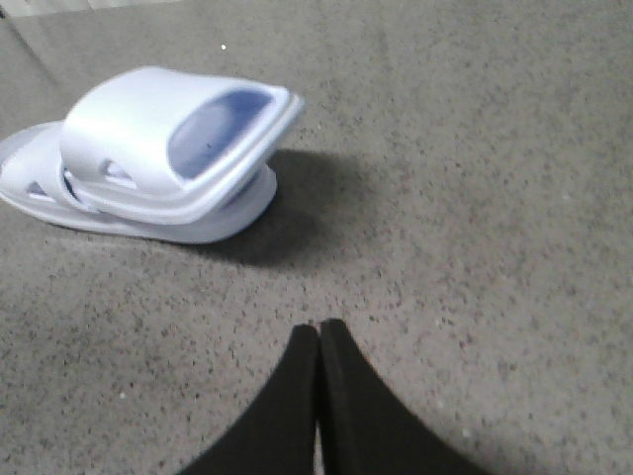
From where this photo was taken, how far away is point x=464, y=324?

About 22.9 centimetres

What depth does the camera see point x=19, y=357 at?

About 28.9 centimetres

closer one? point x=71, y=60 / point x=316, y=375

Point x=316, y=375

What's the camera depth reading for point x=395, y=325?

About 23.8 centimetres

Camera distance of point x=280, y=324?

About 25.6 centimetres

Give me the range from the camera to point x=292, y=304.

About 26.3 centimetres

